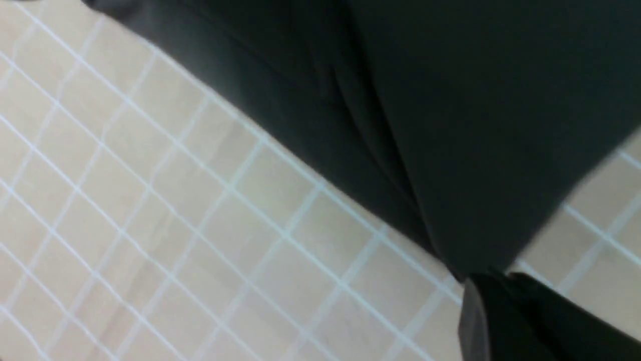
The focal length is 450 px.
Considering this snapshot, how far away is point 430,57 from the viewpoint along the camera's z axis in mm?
253

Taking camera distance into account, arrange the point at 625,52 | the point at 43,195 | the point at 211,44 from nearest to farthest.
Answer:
the point at 625,52, the point at 211,44, the point at 43,195

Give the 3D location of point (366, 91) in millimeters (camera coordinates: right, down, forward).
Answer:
(21, -56, 260)

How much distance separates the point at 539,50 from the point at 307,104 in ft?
0.42

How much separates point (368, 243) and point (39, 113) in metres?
0.26

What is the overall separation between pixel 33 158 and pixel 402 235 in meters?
0.27

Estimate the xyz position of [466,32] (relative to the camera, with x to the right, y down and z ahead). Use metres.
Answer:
(0.074, -0.085, 0.248)

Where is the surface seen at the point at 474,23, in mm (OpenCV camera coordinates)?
(78, -89, 247)

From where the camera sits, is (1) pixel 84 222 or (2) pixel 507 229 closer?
(2) pixel 507 229

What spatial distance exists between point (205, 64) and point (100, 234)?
0.474 ft

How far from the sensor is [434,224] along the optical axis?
0.844 ft

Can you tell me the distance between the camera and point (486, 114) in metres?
0.25

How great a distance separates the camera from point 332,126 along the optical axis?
0.870ft

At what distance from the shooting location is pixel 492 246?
0.25 metres

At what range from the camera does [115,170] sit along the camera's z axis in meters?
0.32

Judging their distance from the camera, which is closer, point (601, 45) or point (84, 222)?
point (601, 45)

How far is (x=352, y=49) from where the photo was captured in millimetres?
260

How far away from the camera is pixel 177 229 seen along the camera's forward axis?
31.0 cm

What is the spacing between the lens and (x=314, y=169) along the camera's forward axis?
28.0 cm

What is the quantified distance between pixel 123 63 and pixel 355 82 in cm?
17.0

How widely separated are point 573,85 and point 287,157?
16.6cm

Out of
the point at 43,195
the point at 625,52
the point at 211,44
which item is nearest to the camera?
the point at 625,52

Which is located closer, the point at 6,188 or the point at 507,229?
the point at 507,229
